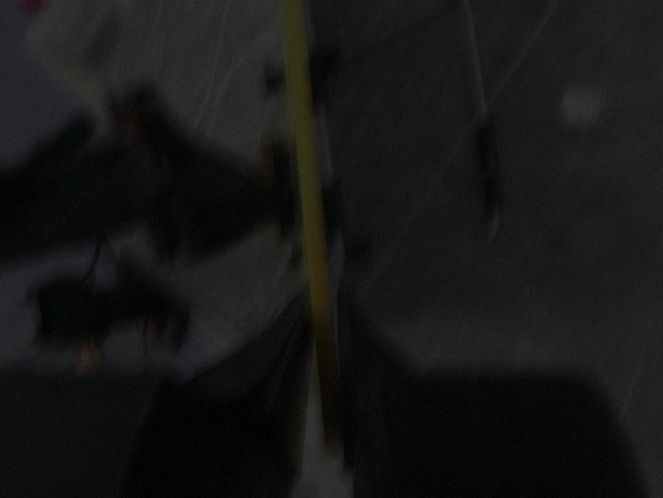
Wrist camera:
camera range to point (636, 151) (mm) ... 199
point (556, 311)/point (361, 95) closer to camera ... point (556, 311)
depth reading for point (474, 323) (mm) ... 265
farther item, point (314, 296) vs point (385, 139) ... point (385, 139)
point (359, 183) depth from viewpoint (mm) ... 314
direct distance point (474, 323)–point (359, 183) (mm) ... 132
